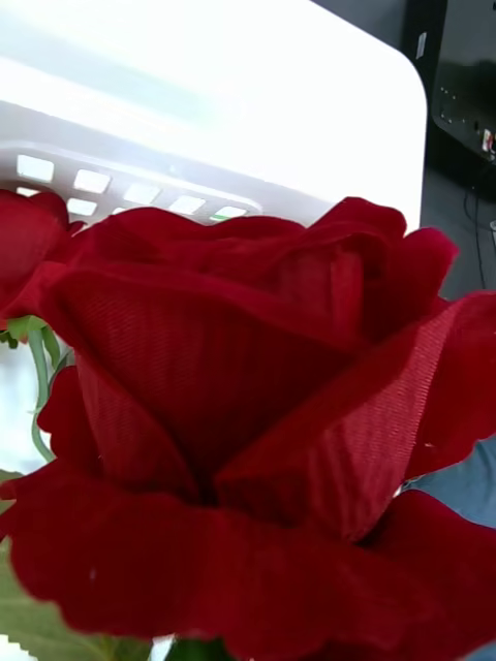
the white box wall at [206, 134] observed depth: 0.303 m
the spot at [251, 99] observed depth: 0.321 m
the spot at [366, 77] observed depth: 0.380 m
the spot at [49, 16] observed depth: 0.250 m
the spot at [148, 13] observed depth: 0.279 m
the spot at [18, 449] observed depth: 0.247 m
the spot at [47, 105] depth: 0.251 m
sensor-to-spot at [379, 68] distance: 0.388 m
